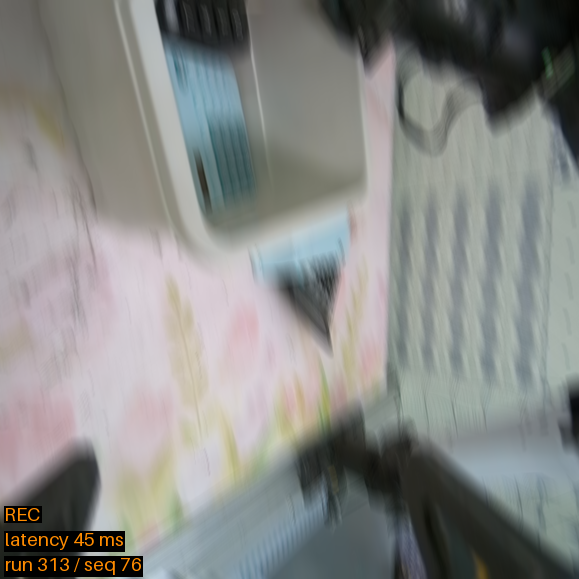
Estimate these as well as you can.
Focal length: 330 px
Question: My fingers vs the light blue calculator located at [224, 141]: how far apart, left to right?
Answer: 2.3 centimetres to the left

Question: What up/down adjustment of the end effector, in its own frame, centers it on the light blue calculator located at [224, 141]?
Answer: 6.2 centimetres up

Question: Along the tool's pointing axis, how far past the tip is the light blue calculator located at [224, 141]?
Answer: 25.3 centimetres

